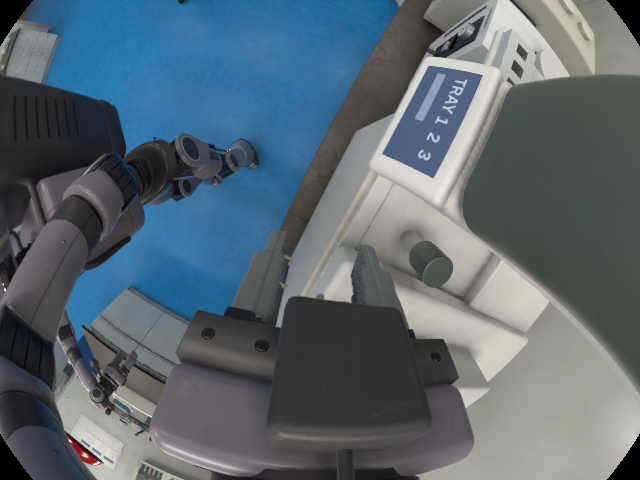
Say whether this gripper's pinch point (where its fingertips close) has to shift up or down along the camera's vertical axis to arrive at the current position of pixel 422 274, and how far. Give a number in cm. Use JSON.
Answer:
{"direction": "down", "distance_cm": 2.3}

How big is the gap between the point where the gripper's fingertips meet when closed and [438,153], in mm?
106

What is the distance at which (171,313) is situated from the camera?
1875 millimetres

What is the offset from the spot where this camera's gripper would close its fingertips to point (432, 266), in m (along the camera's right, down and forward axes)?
(0.105, 0.015, 0.035)

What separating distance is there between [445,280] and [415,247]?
0.048 meters

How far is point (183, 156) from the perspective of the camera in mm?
569

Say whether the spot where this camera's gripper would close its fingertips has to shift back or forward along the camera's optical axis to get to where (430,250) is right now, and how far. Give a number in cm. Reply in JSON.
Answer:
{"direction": "forward", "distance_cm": 4.7}

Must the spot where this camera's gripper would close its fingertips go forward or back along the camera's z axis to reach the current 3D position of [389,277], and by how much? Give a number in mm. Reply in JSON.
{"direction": "back", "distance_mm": 35}

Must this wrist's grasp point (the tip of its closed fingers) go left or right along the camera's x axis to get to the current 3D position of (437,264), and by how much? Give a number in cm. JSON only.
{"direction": "right", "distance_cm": 11.1}

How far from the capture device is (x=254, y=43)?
105.5cm

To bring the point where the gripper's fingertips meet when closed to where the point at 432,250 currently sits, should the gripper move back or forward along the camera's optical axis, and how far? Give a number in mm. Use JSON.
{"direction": "forward", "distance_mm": 46}

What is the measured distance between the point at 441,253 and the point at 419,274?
0.100ft

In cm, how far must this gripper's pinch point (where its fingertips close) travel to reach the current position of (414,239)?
14.2

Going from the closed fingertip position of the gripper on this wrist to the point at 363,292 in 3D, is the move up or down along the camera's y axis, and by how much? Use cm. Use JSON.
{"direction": "down", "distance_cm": 2.0}

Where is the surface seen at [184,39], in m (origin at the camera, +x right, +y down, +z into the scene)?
(-1.007, -1.490, 0.977)

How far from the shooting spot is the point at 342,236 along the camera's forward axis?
0.935ft

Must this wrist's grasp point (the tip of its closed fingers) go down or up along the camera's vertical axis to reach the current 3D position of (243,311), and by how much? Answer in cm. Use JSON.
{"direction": "down", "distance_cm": 1.8}

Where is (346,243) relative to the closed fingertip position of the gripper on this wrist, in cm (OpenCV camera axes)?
(3.3, -0.6, 12.3)

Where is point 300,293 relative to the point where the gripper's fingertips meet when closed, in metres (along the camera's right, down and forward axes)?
(-0.030, 0.071, 0.178)
